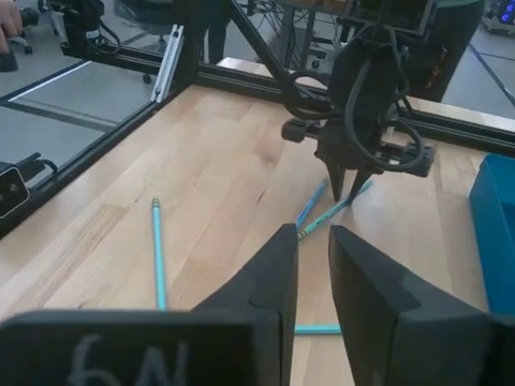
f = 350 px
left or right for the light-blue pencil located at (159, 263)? Left.
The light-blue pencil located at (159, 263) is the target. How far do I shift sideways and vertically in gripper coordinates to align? 5.2 inches to the left; 5.3 inches down.
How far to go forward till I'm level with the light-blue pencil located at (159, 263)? 8.0 inches.
